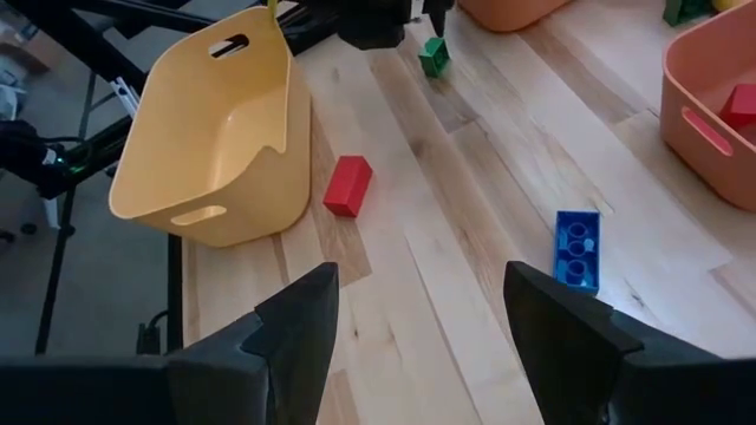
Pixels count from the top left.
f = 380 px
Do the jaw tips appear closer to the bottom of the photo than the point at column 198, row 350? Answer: No.
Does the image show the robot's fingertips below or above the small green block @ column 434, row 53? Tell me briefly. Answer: The robot's fingertips appear below the small green block @ column 434, row 53 in the image.
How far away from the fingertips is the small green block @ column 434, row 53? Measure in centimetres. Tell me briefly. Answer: It's 40.5 centimeters.
